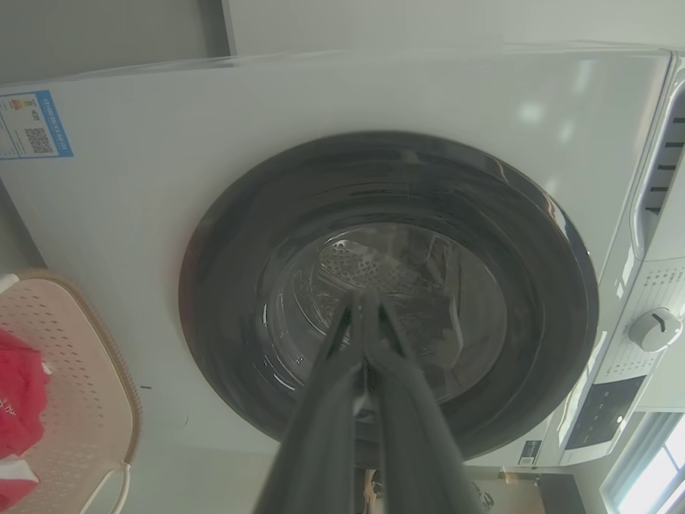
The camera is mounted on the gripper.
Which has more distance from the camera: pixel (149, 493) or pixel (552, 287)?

pixel (149, 493)

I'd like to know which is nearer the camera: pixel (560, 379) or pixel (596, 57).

pixel (596, 57)

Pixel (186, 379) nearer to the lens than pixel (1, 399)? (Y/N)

N

